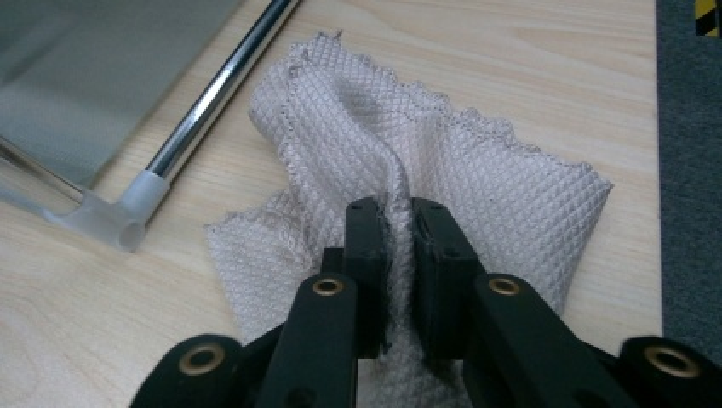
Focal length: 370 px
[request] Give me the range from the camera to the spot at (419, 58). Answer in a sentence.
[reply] The z-distance from the camera to the spot at (419, 58) is 16 cm.
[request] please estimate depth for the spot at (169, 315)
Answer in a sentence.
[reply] From the viewpoint of this photo, the spot at (169, 315) is 12 cm away.
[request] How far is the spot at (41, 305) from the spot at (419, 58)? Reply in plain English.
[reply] Straight-line distance, the spot at (41, 305) to the spot at (419, 58): 17 cm.
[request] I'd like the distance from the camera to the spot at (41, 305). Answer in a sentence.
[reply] From the look of it, the spot at (41, 305) is 12 cm from the camera.
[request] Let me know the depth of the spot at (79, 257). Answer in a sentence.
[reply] The z-distance from the camera to the spot at (79, 257) is 13 cm.
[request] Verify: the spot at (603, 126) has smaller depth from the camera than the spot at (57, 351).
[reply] no
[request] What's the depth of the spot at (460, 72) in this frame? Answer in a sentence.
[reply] The distance between the lens and the spot at (460, 72) is 16 cm.
